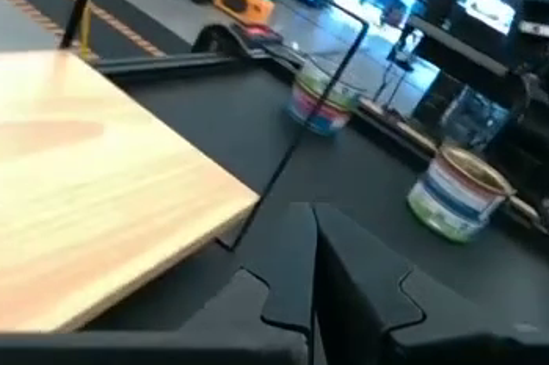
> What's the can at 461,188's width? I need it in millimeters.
About 80 millimetres.
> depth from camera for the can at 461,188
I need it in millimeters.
It's 531 millimetres away.
